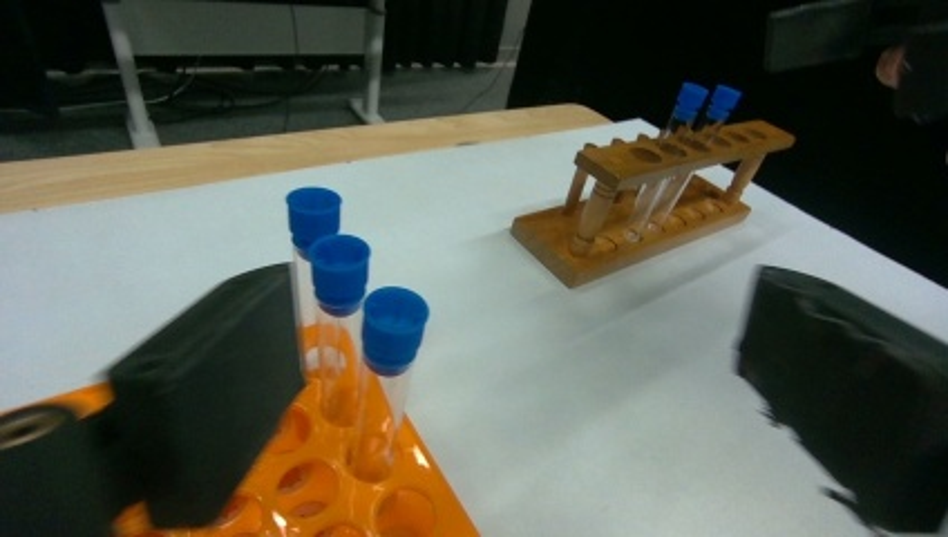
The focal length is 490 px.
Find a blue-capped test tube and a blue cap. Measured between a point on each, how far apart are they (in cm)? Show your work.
Blue-capped test tube: at (340, 251), depth ≈ 13.6 cm
Blue cap: at (396, 307), depth ≈ 12.1 cm
Difference in the image plane ≈ 2.3 cm
Depth difference = 13.6 - 12.1 = 1.5 cm
Distance = sqrt(difference in the image plane^2 + depth difference^2) = sqrt(2.3^2 + 1.5^2) = 2.7 cm
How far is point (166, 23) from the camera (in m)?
1.37
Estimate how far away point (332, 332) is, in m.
0.14
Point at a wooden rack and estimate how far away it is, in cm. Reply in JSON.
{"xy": [573, 236], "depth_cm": 33.0}
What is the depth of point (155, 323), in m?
0.24
